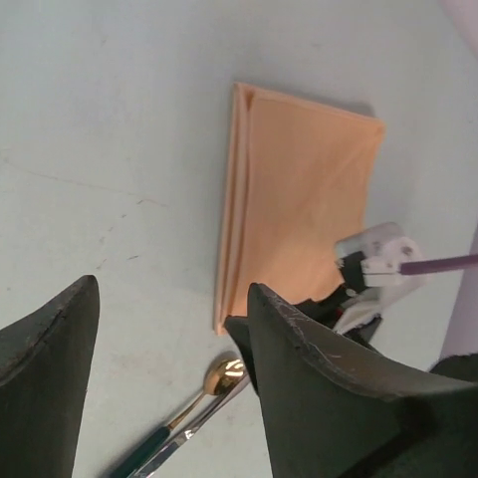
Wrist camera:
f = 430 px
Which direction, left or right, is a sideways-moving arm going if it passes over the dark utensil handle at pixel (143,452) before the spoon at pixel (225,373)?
Right.
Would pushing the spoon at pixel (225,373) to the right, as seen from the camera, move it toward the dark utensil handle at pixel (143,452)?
No.
